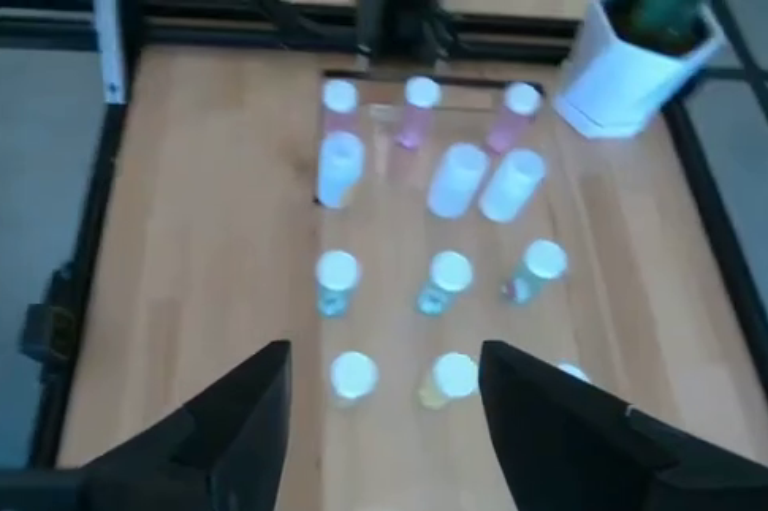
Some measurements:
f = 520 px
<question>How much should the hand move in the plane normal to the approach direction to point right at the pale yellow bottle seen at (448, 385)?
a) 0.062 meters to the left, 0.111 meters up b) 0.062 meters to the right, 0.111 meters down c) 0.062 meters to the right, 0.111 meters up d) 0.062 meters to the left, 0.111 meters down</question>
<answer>b</answer>
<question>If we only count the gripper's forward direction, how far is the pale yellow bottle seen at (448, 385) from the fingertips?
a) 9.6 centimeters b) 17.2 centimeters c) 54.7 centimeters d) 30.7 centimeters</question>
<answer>b</answer>
